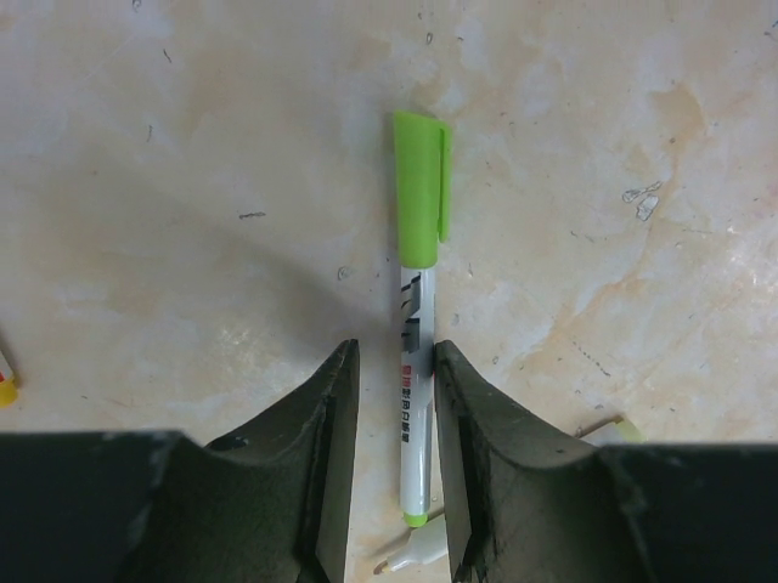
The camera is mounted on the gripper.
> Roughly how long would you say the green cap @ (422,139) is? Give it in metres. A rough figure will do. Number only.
0.04
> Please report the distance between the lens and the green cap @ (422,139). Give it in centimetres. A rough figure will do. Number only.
12
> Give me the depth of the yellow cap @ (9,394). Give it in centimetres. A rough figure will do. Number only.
14
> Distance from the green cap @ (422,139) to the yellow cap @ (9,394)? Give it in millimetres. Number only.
139
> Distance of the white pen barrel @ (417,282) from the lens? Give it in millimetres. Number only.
140
